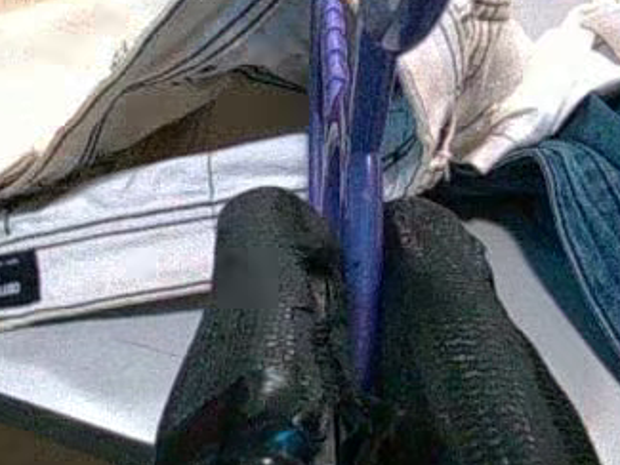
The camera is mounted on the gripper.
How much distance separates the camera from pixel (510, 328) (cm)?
7.3 centimeters, roughly.
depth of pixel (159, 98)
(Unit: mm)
That's 307 millimeters.
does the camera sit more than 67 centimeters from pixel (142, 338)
no
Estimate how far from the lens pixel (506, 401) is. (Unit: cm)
Pixel (506, 401) sits about 6.3 centimeters away.
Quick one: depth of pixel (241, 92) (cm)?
Approximately 32.2 centimeters.
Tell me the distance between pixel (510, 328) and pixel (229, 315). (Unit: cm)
Close to 2.6 centimeters.
